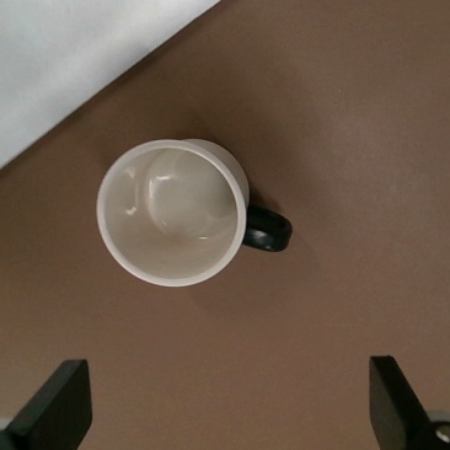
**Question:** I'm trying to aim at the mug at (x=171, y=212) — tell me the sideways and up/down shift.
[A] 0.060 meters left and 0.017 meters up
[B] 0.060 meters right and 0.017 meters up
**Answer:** A

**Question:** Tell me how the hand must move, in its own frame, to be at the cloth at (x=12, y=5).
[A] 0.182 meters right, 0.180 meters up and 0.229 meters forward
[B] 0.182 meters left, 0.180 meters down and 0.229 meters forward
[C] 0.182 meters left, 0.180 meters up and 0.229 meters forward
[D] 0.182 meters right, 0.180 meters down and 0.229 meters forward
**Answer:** C

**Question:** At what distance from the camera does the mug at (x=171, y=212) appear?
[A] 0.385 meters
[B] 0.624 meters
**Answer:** A

